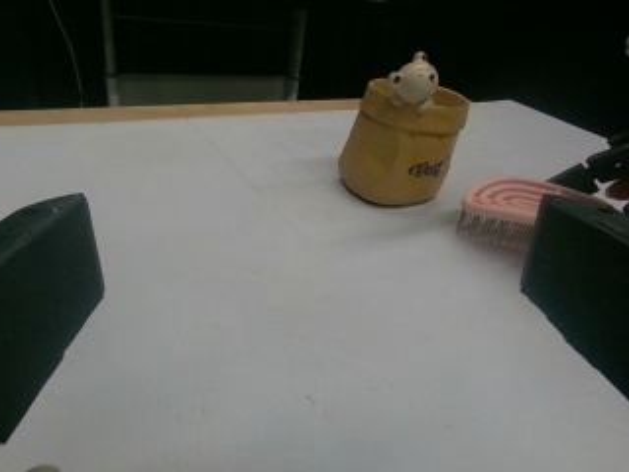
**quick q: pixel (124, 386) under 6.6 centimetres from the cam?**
No

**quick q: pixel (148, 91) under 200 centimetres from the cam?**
Yes

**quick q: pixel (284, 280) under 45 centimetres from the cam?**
Yes

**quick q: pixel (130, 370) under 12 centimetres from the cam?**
No

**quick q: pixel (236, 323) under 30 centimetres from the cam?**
Yes

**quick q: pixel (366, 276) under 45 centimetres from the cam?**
Yes

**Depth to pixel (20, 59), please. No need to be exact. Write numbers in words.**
One hundred twenty-seven centimetres

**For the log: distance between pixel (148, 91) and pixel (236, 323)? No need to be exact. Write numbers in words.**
One hundred sixty-five centimetres

